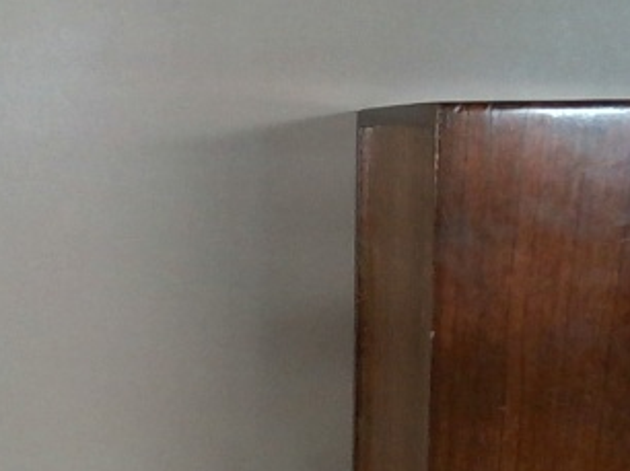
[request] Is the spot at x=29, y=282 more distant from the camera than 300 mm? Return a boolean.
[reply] True
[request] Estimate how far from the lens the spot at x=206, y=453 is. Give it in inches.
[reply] Depth: 24.6 in.
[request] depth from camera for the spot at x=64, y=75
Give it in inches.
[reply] I'd say 22.6 in.
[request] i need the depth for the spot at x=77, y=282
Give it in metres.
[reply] It's about 0.595 m away.
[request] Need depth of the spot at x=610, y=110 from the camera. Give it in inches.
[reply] Close to 16.0 in.
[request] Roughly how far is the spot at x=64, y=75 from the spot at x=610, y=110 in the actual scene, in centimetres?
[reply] Estimated: 37.1 cm.
